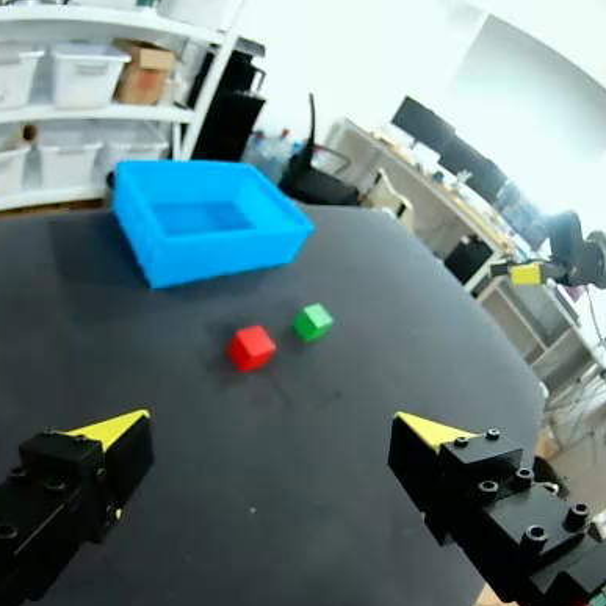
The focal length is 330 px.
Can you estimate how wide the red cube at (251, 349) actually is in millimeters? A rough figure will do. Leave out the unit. 44
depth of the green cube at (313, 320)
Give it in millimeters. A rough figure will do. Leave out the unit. 378
